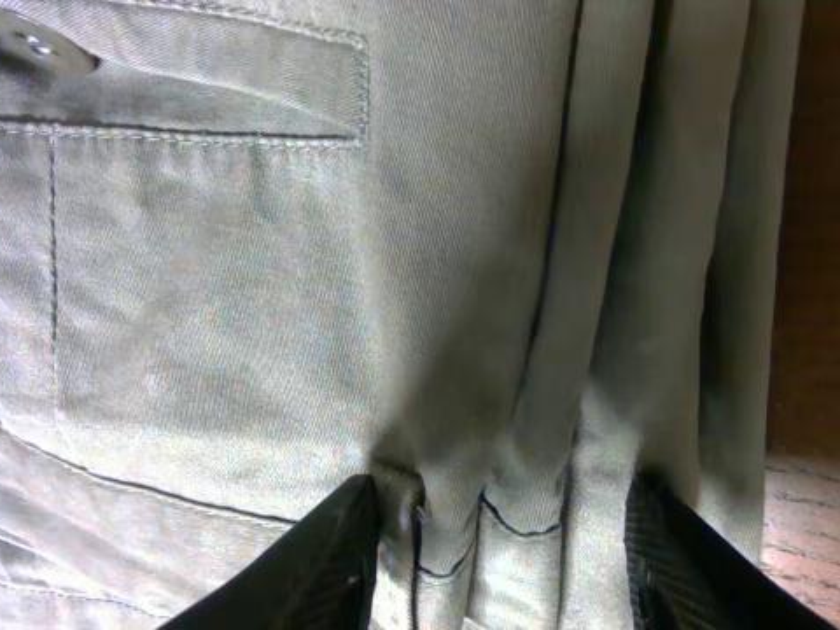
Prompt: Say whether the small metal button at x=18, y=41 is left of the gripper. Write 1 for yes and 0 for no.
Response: 1

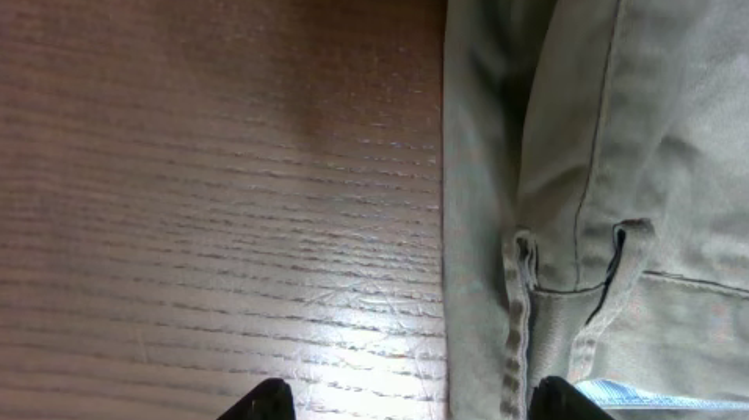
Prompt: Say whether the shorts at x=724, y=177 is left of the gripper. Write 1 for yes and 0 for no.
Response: 0

